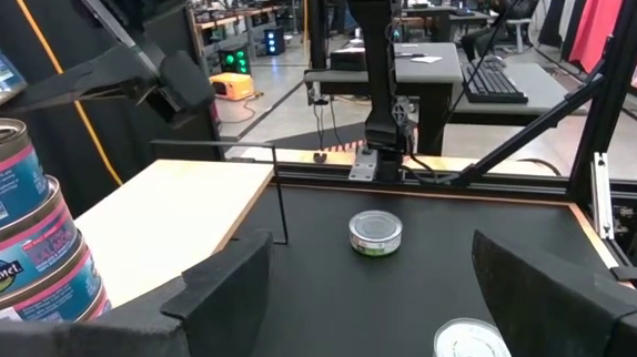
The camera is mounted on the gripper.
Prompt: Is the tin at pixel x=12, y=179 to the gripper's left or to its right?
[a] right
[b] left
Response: [b] left

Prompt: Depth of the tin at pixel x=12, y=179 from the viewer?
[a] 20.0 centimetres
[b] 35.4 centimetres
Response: [a] 20.0 centimetres

